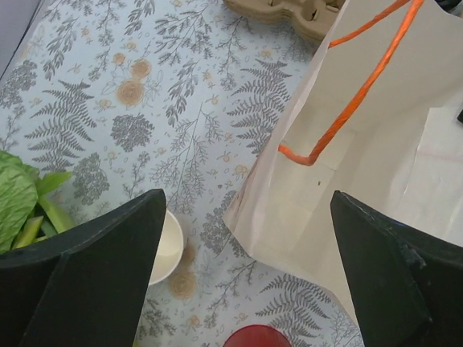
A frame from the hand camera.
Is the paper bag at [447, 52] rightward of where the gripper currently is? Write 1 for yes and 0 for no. 1
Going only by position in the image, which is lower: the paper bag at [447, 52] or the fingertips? The fingertips.
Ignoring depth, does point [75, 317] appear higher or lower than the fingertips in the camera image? Lower.
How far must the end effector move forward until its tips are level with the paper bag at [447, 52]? 5.2 in.
